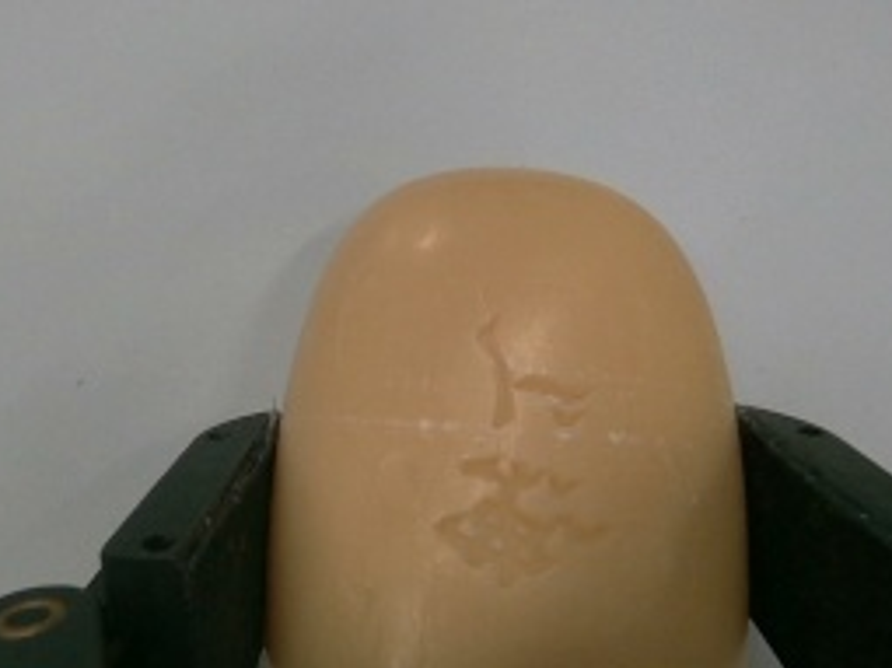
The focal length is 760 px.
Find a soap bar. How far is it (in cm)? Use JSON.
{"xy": [505, 557], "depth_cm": 7.3}
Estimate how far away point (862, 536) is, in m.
0.069
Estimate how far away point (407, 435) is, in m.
0.077
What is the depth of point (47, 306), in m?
0.120
